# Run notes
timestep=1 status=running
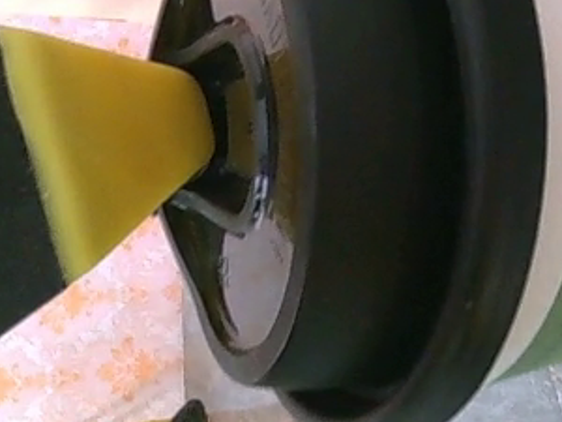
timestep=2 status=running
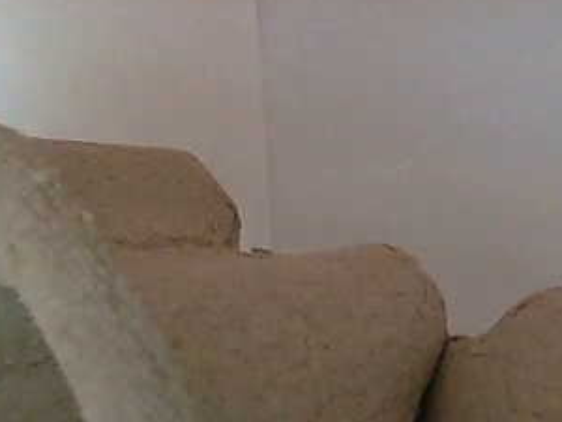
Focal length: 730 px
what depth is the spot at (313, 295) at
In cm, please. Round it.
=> About 8 centimeters.
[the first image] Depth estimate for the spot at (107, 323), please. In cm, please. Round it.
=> Maybe 71 centimeters.
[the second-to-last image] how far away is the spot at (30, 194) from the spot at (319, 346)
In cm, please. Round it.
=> Approximately 4 centimeters.
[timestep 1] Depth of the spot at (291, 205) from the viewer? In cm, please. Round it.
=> It's about 9 centimeters away.
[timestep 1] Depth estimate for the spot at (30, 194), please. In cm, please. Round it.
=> Its depth is about 10 centimeters.
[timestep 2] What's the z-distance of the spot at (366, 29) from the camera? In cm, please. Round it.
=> Estimated at 14 centimeters.
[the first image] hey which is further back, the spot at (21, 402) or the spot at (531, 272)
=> That would be the spot at (21, 402).
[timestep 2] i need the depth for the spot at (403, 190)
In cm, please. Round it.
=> The depth is 15 centimeters.
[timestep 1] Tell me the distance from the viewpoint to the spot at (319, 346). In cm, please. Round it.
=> Roughly 8 centimeters from the viewpoint.
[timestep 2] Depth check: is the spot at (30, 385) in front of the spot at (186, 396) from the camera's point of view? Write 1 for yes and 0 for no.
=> 0
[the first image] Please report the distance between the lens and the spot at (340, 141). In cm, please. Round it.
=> The camera is 7 centimeters from the spot at (340, 141).
